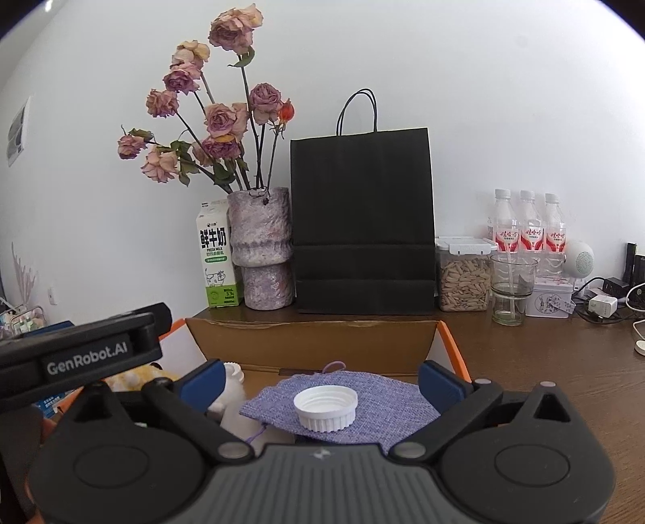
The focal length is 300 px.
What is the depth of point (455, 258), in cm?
49.0
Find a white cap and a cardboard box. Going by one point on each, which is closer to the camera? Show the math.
White cap: pixel (325, 408), depth ≈ 18.0 cm
Cardboard box: pixel (314, 342), depth ≈ 35.1 cm
Comparison: 18.0 < 35.1
Closer to the camera: white cap
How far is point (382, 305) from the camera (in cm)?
54.0
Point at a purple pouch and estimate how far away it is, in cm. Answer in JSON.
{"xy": [383, 396], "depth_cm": 21.4}
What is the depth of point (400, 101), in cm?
51.9
